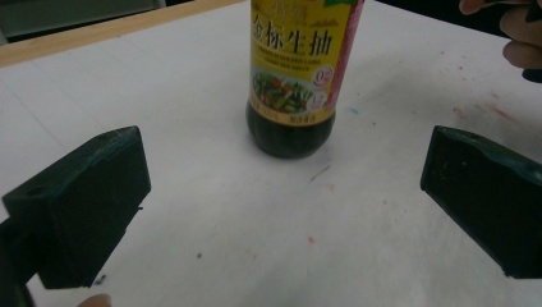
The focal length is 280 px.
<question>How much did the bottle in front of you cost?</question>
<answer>The photo doesn't show what the bottle cost, so I can't tell.</answer>
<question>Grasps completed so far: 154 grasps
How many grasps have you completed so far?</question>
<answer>154 grasps</answer>
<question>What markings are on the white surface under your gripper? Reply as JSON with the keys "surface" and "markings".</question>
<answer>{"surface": "white tabletop", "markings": "scattered small specks and smudges, some dark and some reddish"}</answer>
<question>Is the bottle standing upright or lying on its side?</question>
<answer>The bottle is standing upright.</answer>
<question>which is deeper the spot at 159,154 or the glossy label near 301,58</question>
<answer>the spot at 159,154</answer>
